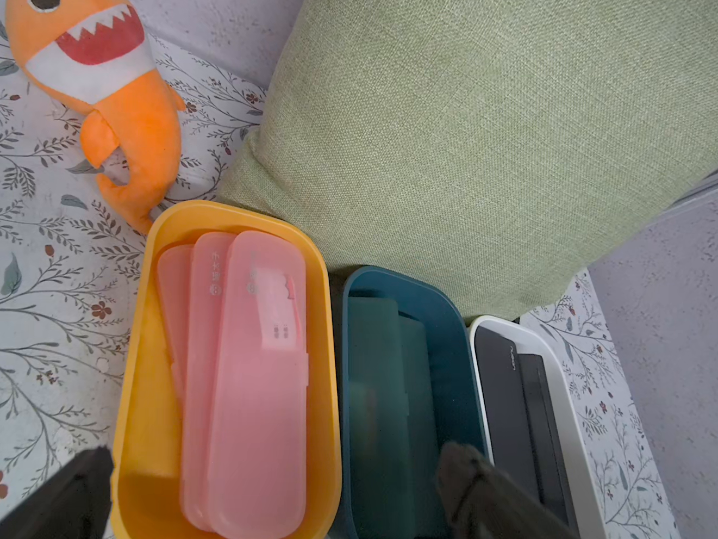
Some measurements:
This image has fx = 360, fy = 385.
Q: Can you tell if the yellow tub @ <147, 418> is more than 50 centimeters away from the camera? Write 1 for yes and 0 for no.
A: 0
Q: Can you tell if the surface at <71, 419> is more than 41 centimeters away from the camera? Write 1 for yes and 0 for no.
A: 0
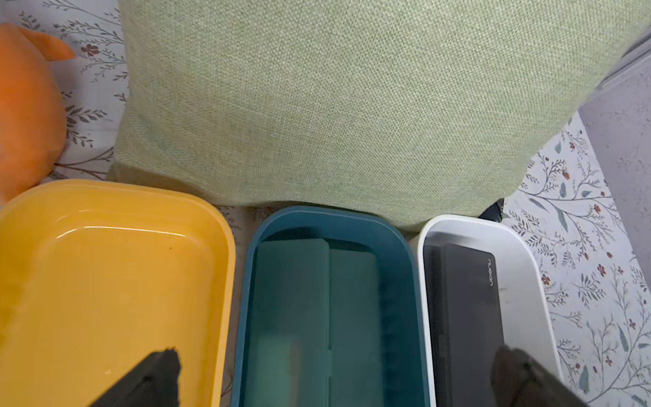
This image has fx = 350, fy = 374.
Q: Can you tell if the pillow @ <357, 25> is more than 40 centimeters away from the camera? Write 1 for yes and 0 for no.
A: 0
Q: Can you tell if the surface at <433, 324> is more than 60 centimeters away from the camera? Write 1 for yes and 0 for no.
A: 0
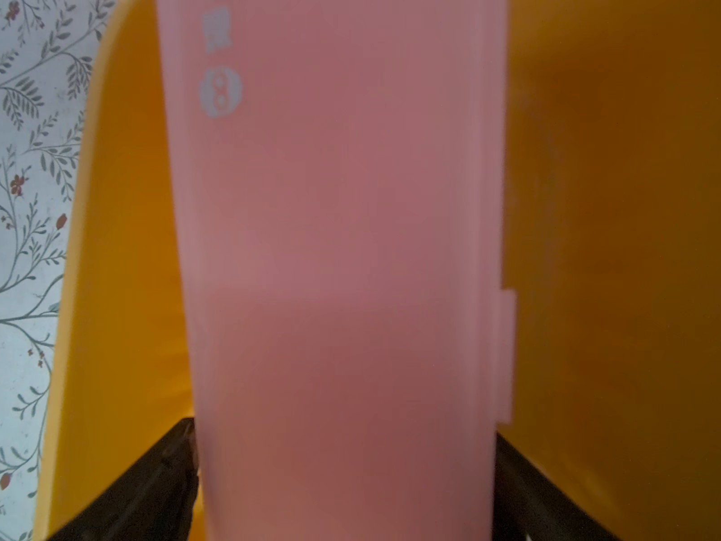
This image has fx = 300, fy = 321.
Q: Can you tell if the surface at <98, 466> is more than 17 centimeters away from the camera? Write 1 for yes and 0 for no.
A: 0
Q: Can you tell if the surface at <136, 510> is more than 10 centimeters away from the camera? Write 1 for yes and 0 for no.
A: 0
